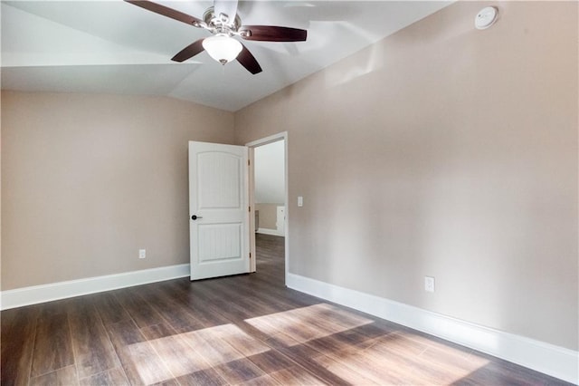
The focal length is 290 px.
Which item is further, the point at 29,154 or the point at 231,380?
the point at 29,154

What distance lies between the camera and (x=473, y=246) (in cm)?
218

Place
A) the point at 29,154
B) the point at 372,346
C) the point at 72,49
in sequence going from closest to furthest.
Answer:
the point at 372,346
the point at 72,49
the point at 29,154

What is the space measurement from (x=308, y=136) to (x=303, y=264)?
1.58 meters

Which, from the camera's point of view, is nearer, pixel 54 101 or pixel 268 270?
pixel 54 101

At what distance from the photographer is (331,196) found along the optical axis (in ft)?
10.8

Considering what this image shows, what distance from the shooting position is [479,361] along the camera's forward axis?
200cm

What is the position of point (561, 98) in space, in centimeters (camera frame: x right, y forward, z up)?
(168, 180, 58)

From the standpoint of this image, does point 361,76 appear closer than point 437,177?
No

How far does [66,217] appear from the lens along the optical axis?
349 centimetres

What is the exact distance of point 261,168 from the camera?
294 inches

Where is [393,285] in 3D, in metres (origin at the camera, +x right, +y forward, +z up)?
(0.95, 2.68, -0.85)

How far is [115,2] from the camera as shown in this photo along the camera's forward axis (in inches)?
86.2

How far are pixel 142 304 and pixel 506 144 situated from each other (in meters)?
3.66

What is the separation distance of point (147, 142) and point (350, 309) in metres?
3.41

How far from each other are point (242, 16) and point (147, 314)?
2.88 meters

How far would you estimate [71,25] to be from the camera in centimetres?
256

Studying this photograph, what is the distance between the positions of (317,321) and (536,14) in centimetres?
281

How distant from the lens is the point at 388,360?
2.03m

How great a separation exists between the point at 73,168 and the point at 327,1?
3400mm

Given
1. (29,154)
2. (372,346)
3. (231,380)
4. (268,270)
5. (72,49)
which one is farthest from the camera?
(268,270)

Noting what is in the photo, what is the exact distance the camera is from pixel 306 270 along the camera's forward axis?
3.59 metres

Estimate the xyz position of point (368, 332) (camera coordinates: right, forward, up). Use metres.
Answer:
(0.66, 2.44, -1.17)
